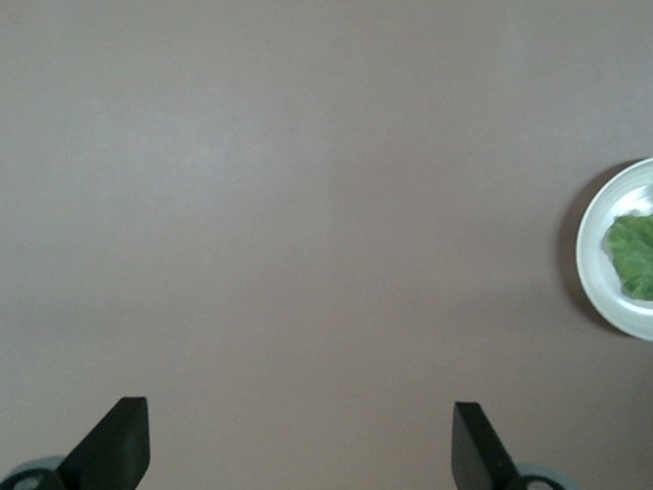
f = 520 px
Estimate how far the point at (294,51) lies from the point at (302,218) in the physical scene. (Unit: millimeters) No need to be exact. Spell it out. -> one hundred eighty-seven millimetres
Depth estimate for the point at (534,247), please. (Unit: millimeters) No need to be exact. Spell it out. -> five hundred seventy-two millimetres
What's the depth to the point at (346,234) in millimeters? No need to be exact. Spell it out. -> five hundred ninety millimetres
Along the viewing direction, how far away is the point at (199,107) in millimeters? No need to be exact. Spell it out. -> five hundred ninety millimetres
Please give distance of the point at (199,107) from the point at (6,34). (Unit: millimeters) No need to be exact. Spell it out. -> two hundred forty-nine millimetres
